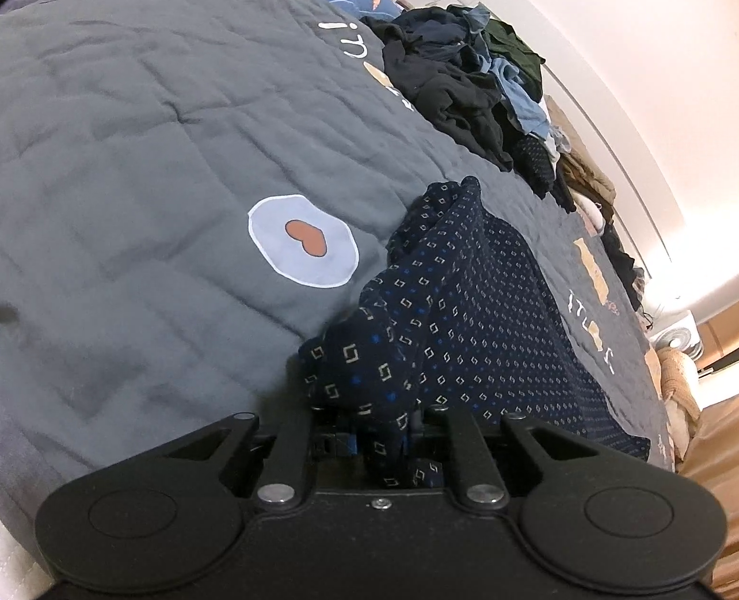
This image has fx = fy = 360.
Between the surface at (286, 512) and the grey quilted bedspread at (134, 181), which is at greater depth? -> the grey quilted bedspread at (134, 181)
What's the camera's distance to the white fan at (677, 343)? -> approx. 1435 millimeters
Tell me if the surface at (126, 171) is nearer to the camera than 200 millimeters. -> yes
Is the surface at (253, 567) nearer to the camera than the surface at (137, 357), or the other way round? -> the surface at (253, 567)
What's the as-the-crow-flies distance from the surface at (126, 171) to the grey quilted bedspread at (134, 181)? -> approx. 9 millimeters
